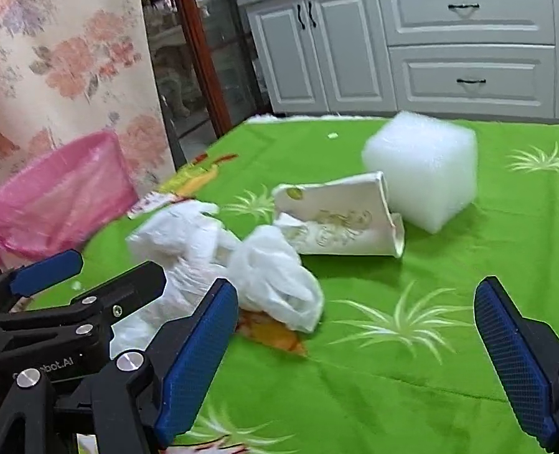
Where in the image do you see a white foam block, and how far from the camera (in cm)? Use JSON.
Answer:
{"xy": [426, 175], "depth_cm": 22.1}

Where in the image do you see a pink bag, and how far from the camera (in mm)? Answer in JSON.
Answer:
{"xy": [55, 193], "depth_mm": 352}

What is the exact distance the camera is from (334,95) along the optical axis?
184.4cm

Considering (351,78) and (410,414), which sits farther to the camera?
(351,78)

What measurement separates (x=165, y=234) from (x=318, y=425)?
0.13 meters

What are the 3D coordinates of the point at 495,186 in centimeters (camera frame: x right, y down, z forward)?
(16.6, -2.9, 26.3)

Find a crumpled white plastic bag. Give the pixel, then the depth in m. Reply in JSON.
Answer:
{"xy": [228, 262], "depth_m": 0.219}

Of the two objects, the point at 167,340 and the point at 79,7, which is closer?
the point at 167,340

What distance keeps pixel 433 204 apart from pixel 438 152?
35mm

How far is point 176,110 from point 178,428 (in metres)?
2.23

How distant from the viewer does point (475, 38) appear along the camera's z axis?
124.8 centimetres

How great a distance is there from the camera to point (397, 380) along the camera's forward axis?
17.4 centimetres

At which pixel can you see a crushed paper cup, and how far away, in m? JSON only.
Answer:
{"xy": [342, 225], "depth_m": 0.239}

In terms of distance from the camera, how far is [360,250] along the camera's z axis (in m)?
0.23

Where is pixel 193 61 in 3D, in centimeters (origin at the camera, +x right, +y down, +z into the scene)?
(-48.9, -85.4, 187.6)

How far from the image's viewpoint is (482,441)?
5.16 inches

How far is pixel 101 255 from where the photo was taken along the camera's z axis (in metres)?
0.36

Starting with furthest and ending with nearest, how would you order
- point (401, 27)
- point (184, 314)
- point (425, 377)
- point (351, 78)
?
point (351, 78), point (401, 27), point (184, 314), point (425, 377)

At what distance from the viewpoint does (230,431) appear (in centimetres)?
18.1

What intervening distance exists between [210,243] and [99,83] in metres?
0.60

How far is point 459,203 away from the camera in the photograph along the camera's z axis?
9.67 inches
